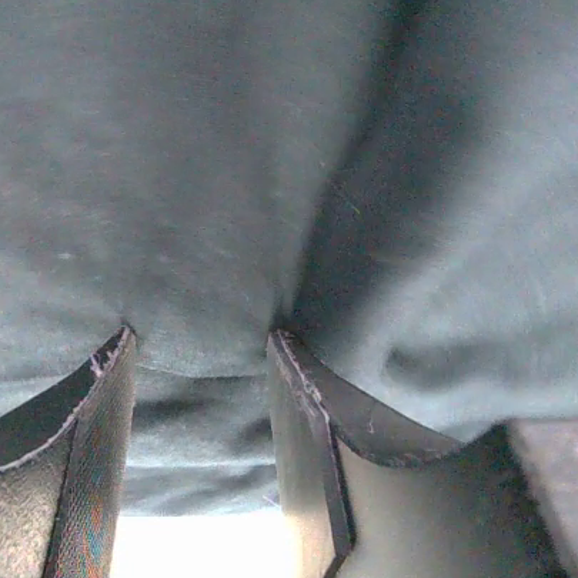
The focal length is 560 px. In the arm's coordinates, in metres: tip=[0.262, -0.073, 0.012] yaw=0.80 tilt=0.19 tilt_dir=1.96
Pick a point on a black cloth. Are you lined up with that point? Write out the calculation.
Black cloth: at (383, 140)
Spot straight below the gripper: (205, 337)
Gap right in the picture ~ 0.036 m
Gap up in the picture ~ 0.057 m
Picture right, in the arm's axes = (cos(yaw), sin(yaw)) = (cos(0.80), sin(0.80)) = (0.697, 0.717)
Picture up, in the arm's axes = (-sin(yaw), cos(yaw)) = (-0.717, 0.697)
Move = gap right * picture right + gap up * picture up = 0.036 * (0.697, 0.717) + 0.057 * (-0.717, 0.697) = (-0.016, 0.066) m
New position = tip + move = (0.262, -0.073) + (-0.016, 0.066) = (0.246, -0.007) m
Length of the move = sqrt((-0.016)**2 + 0.066**2) = 0.068 m
Lined up (within 0.02 m)? 0.068 >= 0.02, so no
